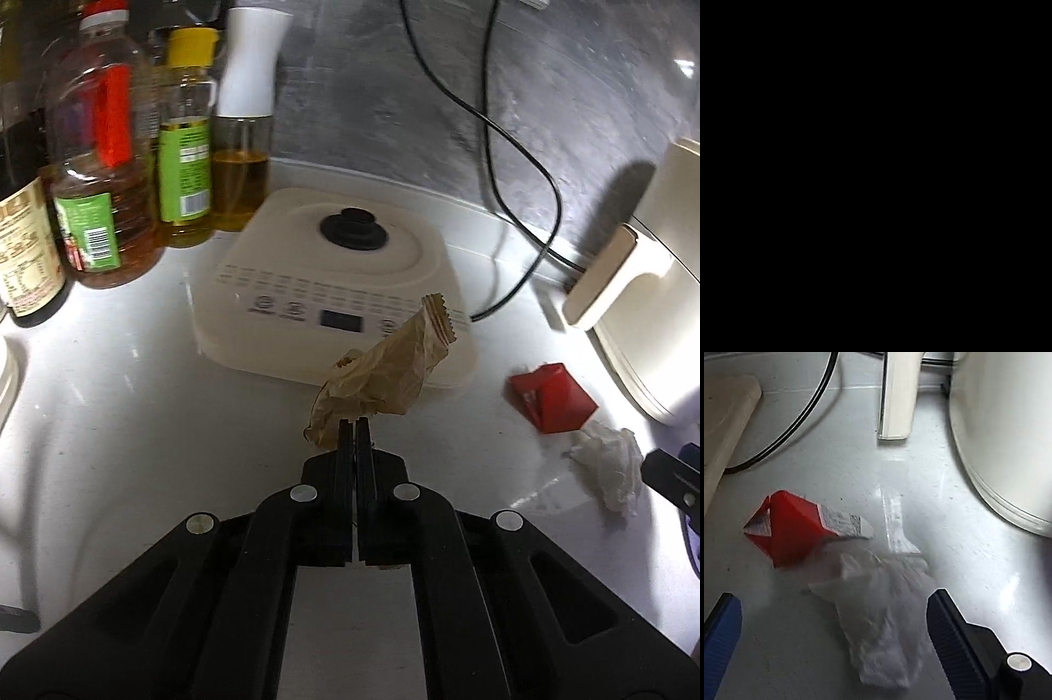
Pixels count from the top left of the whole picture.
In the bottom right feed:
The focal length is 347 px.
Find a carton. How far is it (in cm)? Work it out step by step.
Location: (793, 527)
Opposite edges: (794, 494), (816, 553)
Apparent size = sqrt((816 - 794)^2 + (553 - 494)^2) = 63 px
True size ≈ 3.9 cm
Distance = focal length * true size / apparent size = 347 * 3.9 / 63 = 21.5 cm
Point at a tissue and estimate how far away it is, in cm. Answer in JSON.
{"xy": [883, 625], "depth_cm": 16.3}
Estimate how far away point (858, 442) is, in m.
0.297
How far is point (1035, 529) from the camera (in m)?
0.197
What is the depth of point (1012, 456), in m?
0.182
